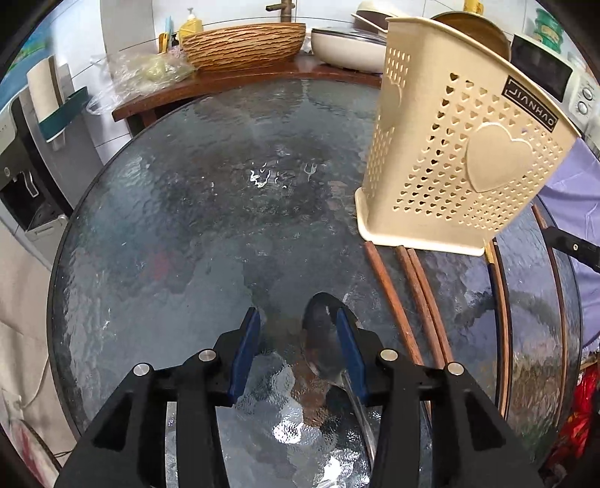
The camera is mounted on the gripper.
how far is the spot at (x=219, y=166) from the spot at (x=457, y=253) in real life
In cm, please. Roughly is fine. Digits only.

25

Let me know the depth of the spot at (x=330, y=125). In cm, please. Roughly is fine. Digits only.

28

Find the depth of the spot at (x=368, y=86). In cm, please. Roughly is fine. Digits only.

43

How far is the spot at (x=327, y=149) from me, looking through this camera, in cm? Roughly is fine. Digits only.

25

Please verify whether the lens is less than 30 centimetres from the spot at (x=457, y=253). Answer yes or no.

Yes

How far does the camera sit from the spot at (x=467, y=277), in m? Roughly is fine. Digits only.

0.16

